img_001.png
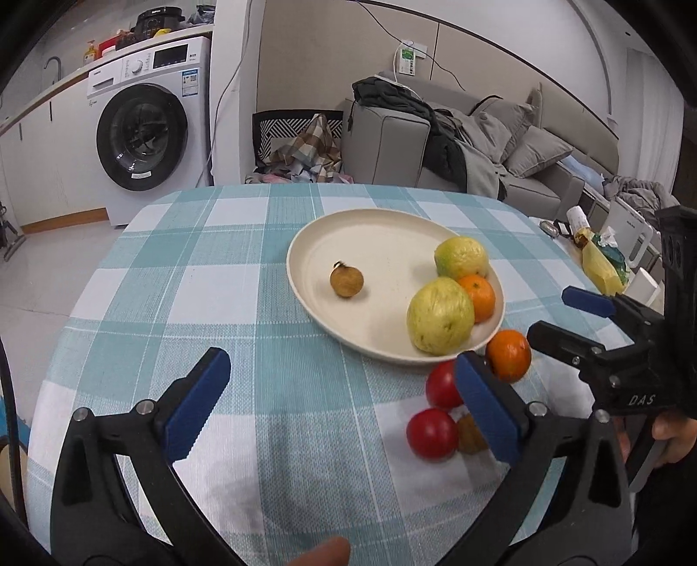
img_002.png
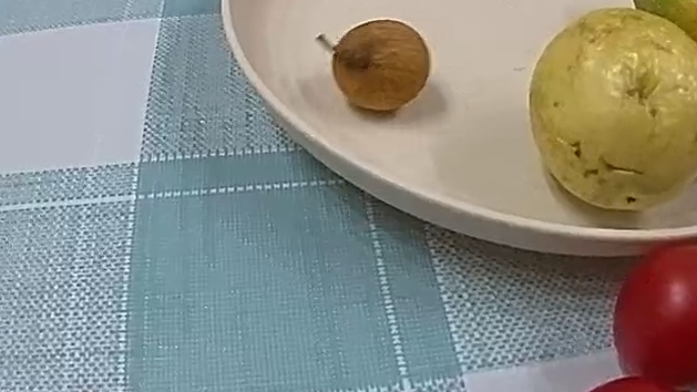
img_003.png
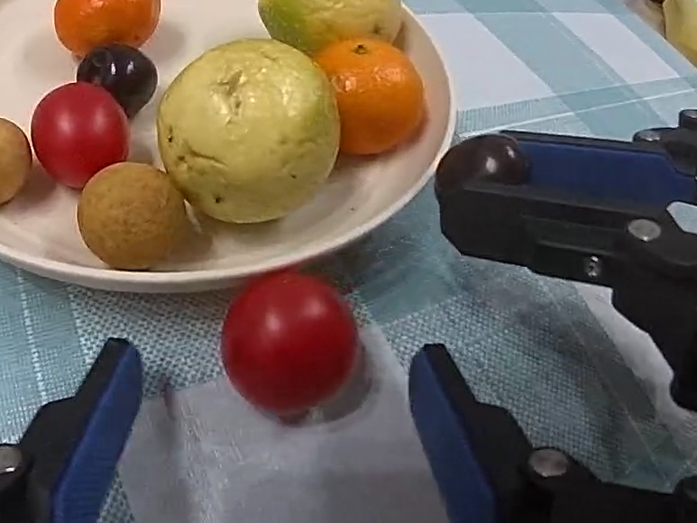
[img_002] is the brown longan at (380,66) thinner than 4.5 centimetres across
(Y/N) Y
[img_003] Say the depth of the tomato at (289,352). Looks like 11.1 centimetres.
